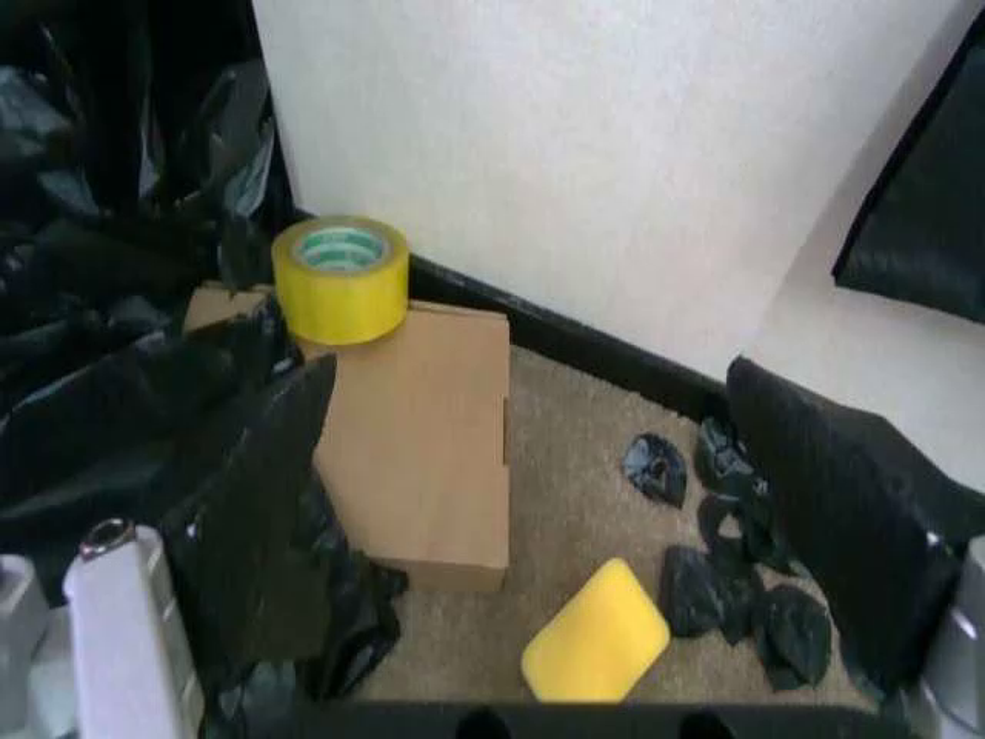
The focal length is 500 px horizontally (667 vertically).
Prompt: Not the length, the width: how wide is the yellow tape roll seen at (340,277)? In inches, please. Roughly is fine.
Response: 4 inches.

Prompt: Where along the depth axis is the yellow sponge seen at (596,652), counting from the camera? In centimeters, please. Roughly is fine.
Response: 40 centimeters.

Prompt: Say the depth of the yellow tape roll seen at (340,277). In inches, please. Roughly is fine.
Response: 16 inches.

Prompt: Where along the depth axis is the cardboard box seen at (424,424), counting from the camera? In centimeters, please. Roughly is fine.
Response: 43 centimeters.

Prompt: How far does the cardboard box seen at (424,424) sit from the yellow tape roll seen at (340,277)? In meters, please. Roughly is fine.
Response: 0.11 meters.

